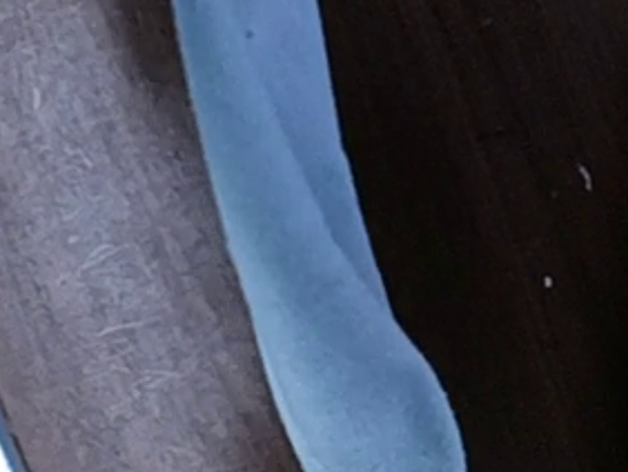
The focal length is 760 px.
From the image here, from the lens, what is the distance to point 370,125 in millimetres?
152

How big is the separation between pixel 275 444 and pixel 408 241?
50 mm

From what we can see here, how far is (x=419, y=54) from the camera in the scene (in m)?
0.151

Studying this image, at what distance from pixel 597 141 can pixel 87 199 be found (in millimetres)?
108

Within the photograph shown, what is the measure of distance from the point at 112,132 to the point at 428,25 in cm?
7.0

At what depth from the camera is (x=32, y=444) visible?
6.05 inches

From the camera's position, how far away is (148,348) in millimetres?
153

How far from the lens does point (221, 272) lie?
152mm

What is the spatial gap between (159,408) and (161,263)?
30 millimetres

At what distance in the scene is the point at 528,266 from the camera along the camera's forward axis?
0.151m

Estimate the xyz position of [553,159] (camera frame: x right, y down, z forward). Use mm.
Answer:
(50, -16, 151)

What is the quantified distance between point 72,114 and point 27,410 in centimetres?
6.4

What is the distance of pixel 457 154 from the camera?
15.1cm

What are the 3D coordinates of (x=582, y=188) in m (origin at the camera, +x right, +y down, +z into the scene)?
(0.056, -0.010, 0.151)

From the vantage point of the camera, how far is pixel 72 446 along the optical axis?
15.3 cm

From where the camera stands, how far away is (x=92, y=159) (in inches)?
6.02

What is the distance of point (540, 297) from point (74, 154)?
0.101m

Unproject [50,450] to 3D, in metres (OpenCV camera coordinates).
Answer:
(-0.058, 0.047, 0.154)
